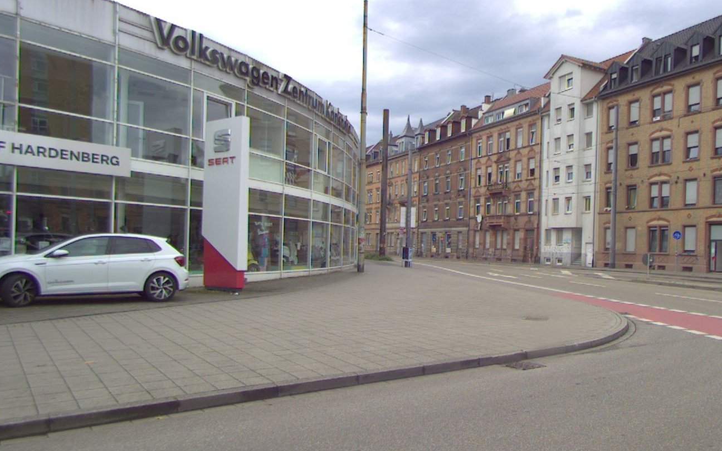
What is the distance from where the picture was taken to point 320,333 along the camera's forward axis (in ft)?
28.1

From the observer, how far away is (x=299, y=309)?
11073 mm

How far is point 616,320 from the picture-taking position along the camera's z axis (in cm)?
1064

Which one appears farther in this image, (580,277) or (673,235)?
(673,235)

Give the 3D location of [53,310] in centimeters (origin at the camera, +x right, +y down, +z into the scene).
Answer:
(-525, 142, 987)

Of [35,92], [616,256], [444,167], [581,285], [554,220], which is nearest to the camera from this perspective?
[35,92]

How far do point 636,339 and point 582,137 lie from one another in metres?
43.0

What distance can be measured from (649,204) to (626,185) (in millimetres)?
3353

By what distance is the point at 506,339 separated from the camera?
8.41m

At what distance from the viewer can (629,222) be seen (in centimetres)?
4303

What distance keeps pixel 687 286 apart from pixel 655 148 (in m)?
24.8

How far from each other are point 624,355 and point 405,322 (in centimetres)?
372

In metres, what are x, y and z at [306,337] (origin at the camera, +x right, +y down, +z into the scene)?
(-0.78, 1.58, 8.08)

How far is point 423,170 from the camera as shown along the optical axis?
75.3 m

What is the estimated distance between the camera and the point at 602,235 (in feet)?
150

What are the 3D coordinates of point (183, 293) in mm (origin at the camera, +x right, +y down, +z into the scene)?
(-4133, 1549, 13250)

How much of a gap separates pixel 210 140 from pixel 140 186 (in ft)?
9.13

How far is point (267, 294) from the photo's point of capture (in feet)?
45.8

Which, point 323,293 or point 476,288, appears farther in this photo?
point 476,288

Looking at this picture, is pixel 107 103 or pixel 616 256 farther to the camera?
pixel 616 256

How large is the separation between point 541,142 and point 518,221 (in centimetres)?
806

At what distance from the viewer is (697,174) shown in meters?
37.5

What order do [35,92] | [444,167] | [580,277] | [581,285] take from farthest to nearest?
[444,167] → [580,277] → [581,285] → [35,92]
